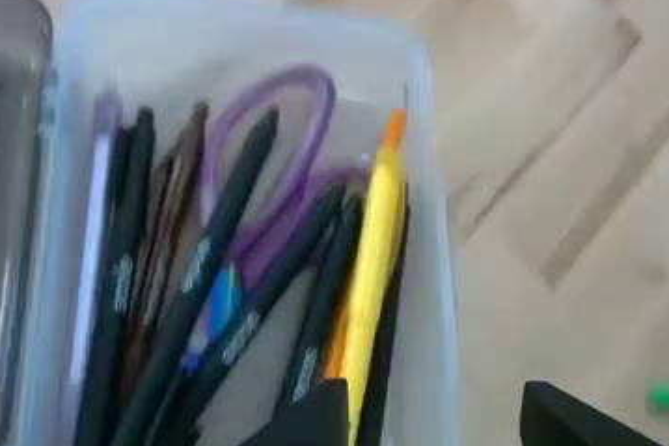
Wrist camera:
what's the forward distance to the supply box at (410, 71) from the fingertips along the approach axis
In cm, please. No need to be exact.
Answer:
20
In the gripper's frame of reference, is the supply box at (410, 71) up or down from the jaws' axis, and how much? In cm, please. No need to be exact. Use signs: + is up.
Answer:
6
